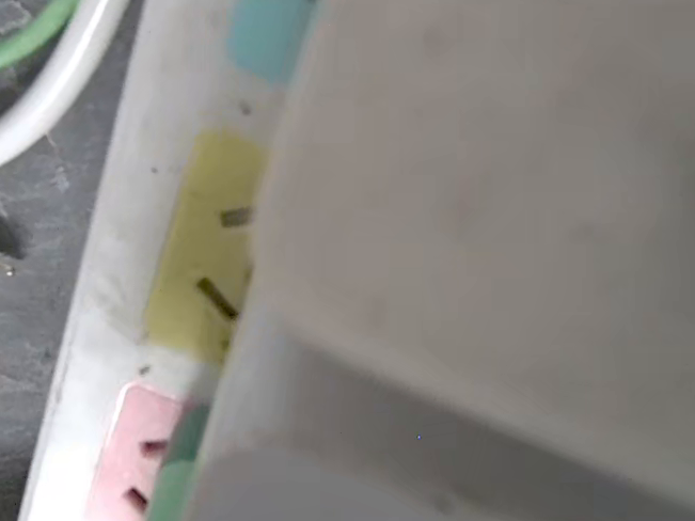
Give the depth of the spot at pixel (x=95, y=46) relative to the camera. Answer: The z-distance from the camera to the spot at pixel (x=95, y=46) is 10.9 centimeters.
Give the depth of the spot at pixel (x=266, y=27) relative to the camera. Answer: The z-distance from the camera to the spot at pixel (x=266, y=27) is 8.8 centimeters.
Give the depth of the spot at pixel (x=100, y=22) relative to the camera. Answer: The z-distance from the camera to the spot at pixel (x=100, y=22) is 10.6 centimeters.
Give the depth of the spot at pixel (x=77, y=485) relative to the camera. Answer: The z-distance from the camera to the spot at pixel (x=77, y=485) is 12.1 centimeters.
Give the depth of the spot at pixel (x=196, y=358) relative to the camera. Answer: The z-distance from the camera to the spot at pixel (x=196, y=358) is 10.9 centimeters.
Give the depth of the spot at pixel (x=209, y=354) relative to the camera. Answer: The z-distance from the camera to the spot at pixel (x=209, y=354) is 10.8 centimeters.
